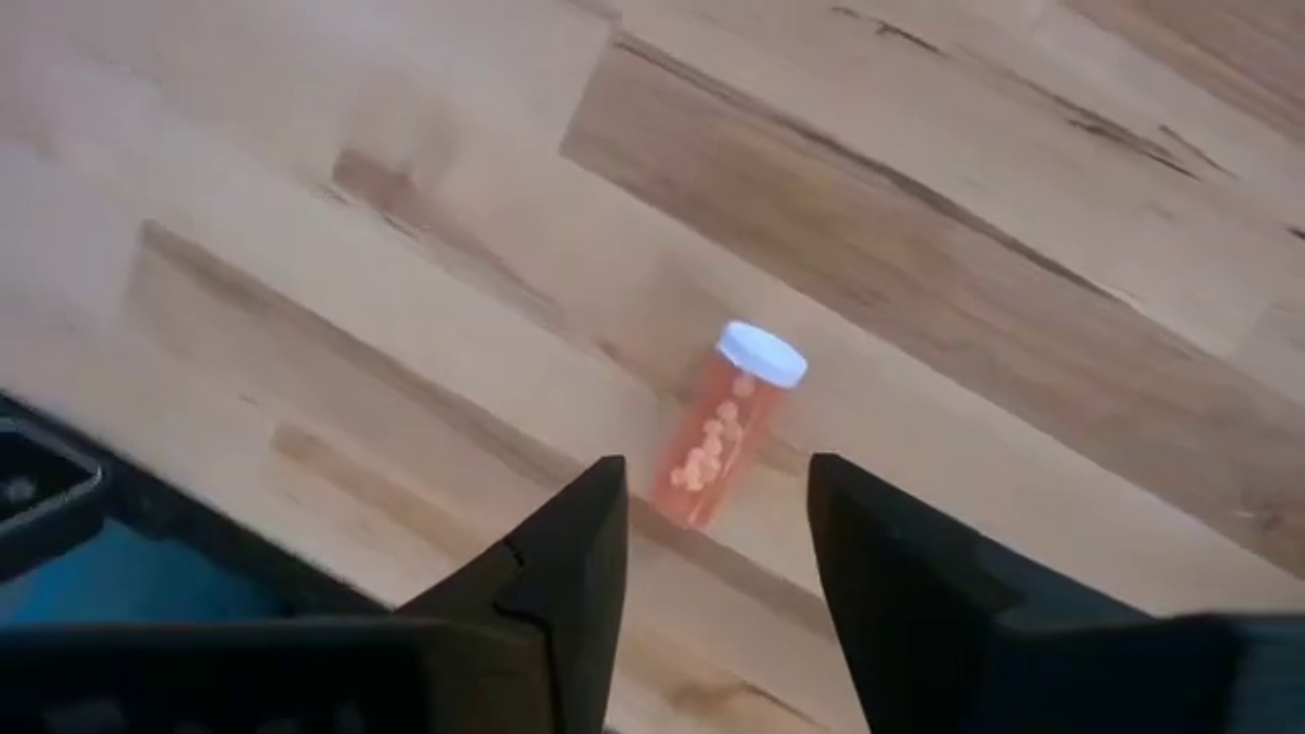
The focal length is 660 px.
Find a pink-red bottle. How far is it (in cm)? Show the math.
Position in the image: (718, 433)
Edges: (689, 410), (760, 445)
Apparent size = √((760 − 689)² + (445 − 410)²) = 79 px
Actual size ≈ 2.6 cm
Distance from the camera = focal length × actual size ÷ apparent size = 660 × 2.6 ÷ 79 = 21.7 cm
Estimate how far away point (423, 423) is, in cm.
23.1
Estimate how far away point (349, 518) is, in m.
0.246
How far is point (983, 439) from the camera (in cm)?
20.7
